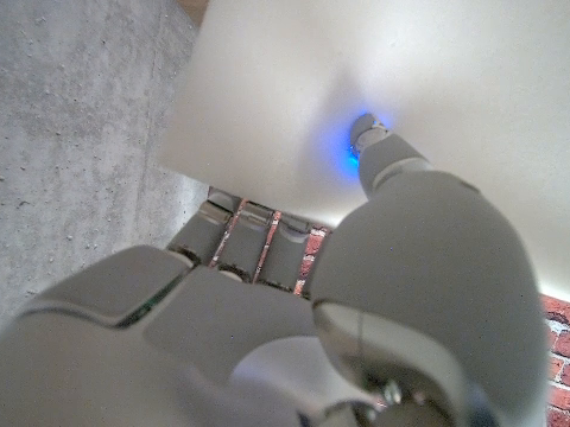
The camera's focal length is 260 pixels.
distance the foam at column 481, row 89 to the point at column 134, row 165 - 63 cm
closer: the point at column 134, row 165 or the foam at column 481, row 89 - The foam at column 481, row 89
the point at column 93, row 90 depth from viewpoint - 47 cm
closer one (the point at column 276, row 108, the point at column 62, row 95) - The point at column 276, row 108
